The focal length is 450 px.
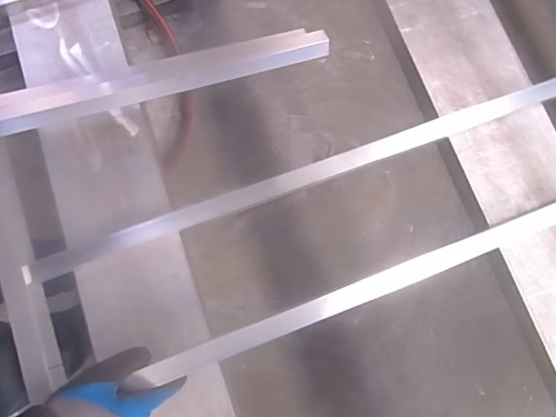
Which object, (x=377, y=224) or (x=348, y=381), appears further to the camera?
(x=377, y=224)

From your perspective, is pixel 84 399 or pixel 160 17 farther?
pixel 160 17

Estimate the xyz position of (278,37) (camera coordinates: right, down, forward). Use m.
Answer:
(0.001, -0.239, 0.627)

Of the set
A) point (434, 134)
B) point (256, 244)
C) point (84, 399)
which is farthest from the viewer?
point (256, 244)

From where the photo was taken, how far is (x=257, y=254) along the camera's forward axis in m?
1.42

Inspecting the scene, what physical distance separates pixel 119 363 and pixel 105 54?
445mm

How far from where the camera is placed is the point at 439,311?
1.26 metres

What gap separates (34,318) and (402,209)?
3.553 feet

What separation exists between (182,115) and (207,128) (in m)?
0.09

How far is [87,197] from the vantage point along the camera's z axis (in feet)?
2.15

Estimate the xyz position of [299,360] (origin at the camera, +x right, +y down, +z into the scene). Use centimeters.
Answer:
(6.2, 43.4, 131.9)

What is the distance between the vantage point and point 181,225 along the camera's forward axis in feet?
2.01

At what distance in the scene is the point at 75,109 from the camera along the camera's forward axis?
0.59m

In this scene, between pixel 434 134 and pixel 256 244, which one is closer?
pixel 434 134

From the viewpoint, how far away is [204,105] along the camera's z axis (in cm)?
147.9

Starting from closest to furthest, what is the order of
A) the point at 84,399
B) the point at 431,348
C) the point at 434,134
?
1. the point at 84,399
2. the point at 434,134
3. the point at 431,348

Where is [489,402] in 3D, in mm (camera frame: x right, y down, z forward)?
(558, 510, 1209)

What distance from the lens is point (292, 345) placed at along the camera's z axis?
4.396ft

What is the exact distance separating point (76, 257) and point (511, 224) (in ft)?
1.90

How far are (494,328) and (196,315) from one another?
2.981ft

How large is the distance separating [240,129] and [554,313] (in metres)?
1.08

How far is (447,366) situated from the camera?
1.25m

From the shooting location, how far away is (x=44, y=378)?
595 mm
